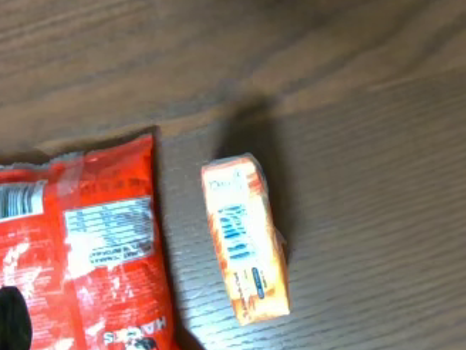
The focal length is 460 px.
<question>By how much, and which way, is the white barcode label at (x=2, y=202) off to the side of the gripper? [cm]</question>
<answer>Left 12.7 cm</answer>
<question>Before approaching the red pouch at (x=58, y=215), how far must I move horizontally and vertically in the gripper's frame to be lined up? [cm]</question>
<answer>Left 9.6 cm and down 5.5 cm</answer>
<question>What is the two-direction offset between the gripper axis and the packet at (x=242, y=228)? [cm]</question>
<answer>Left 0.4 cm and down 4.7 cm</answer>
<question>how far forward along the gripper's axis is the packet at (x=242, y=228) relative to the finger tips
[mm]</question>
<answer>103 mm</answer>
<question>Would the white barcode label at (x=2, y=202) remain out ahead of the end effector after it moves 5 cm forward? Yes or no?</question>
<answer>Yes</answer>
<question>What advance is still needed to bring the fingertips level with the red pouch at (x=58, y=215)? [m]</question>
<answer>0.125 m</answer>
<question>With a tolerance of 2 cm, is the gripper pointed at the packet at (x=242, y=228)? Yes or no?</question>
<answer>No</answer>
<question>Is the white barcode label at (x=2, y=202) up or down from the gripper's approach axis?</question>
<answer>Down</answer>
